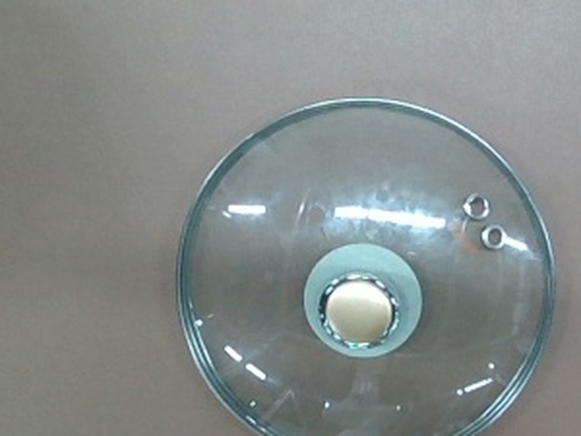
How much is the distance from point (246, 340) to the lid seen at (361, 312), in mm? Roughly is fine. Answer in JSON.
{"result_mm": 103}

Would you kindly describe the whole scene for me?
A round, clear glass lid with a metal rim rests on a plain brownish surface, with its lower edge cut off by the frame. It has a gold-toned knob in the middle and two small metal-ringed holes near the right side. Bright white reflections show on the glass.

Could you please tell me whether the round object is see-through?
Yes, it is see-through.

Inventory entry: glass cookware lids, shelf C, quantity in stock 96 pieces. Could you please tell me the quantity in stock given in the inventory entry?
The entry lists 96 pieces in stock.

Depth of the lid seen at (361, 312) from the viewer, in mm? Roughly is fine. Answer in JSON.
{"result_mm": 419}

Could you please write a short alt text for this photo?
A clear glass lid with a central knob lies on a plain brownish surface.

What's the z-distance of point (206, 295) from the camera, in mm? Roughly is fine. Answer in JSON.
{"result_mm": 493}

